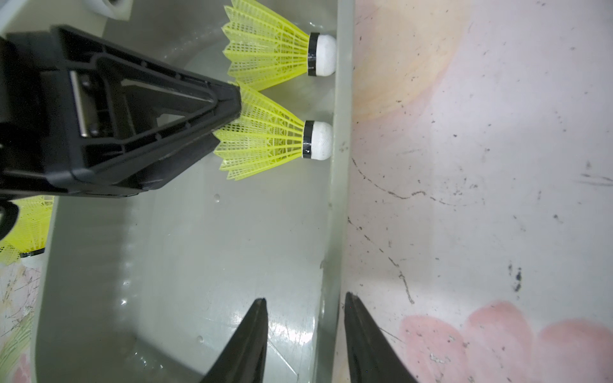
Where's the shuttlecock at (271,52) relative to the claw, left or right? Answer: Left, judging by the image.
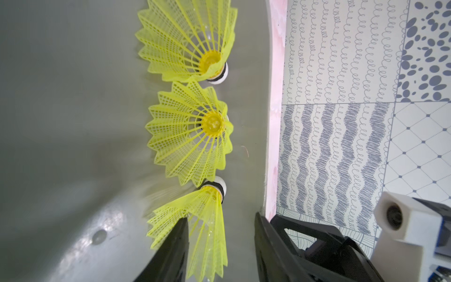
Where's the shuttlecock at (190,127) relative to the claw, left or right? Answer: Left, judging by the image.
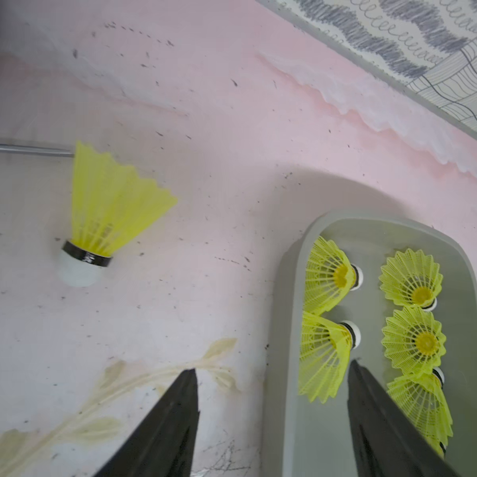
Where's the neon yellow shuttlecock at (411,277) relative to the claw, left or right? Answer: Right, judging by the image.
